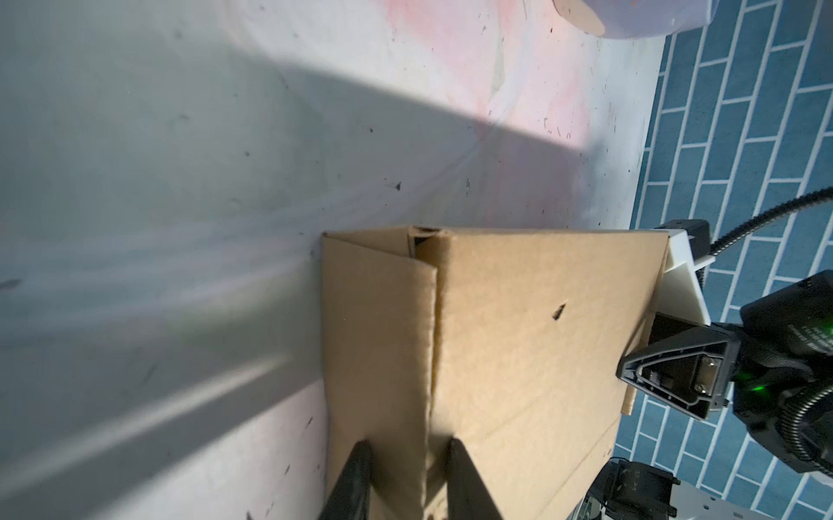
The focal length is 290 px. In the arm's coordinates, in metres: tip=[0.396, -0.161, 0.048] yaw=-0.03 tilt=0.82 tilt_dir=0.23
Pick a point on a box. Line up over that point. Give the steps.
Box: at (481, 327)
Where the gripper would land: (340, 390)
Error right in the image ~ 0.018 m
Error up in the image ~ 0.037 m
Image right, in the arm's axes = (cos(yaw), sin(yaw)) = (cos(-0.03), sin(-0.03)) = (1.000, -0.030)
Image up, in the arm's axes = (-sin(yaw), cos(yaw)) = (0.030, 1.000)
Move = error right * image right + error up * image up = 0.018 * (1.000, -0.030) + 0.037 * (0.030, 1.000) = (0.019, 0.036) m
New position = tip + move = (0.396, -0.161) + (0.019, 0.036) = (0.415, -0.125) m
Length of the move = sqrt(0.019**2 + 0.036**2) = 0.041 m
Lined up to begin with (within 0.02 m)? 0.041 >= 0.02, so no
